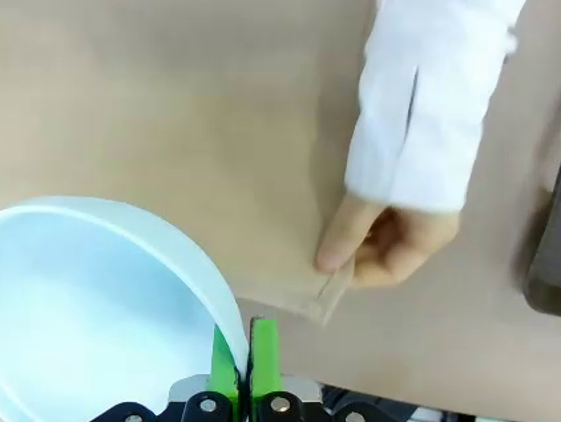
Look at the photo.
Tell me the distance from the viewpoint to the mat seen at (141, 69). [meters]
0.364 meters
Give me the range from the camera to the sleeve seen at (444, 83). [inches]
9.5 inches
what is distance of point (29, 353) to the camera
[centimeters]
17.1 centimeters
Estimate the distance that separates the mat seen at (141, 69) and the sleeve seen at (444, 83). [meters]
0.237 meters
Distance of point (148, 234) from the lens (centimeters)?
13.0 centimeters
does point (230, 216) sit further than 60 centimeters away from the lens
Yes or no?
no
